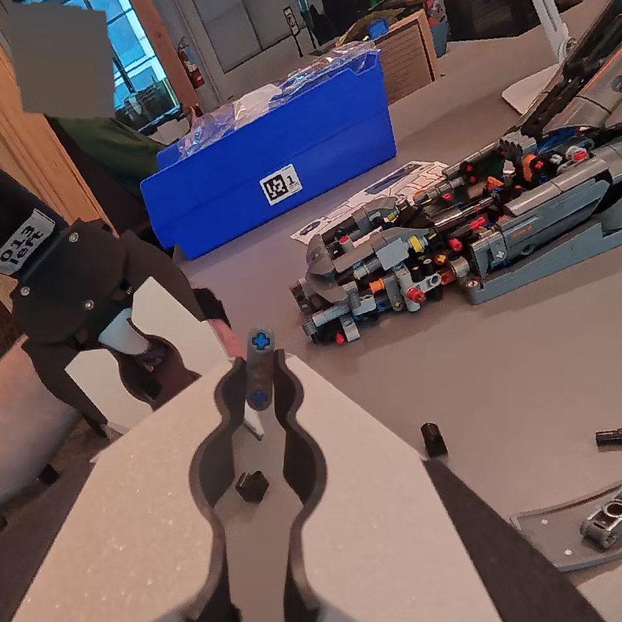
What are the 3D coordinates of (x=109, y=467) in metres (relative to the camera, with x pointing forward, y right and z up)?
(0.086, -0.036, -0.028)

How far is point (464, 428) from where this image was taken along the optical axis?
23.8cm

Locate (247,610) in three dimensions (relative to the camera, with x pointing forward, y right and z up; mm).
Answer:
(192, -25, -121)

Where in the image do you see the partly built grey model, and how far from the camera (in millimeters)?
[514, 218], 302 millimeters

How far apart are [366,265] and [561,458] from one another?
6.39 inches

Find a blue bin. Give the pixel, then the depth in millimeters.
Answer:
(276, 164), 613 millimeters

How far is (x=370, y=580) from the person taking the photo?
0.07m

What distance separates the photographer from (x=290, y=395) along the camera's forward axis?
117mm

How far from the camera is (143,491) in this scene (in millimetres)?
80

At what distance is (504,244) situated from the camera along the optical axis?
1.010ft

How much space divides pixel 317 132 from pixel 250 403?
1.656ft

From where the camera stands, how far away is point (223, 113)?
0.61 meters

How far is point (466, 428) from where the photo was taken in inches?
9.36

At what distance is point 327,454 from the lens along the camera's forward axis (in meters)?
0.09

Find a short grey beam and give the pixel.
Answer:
(260, 366)
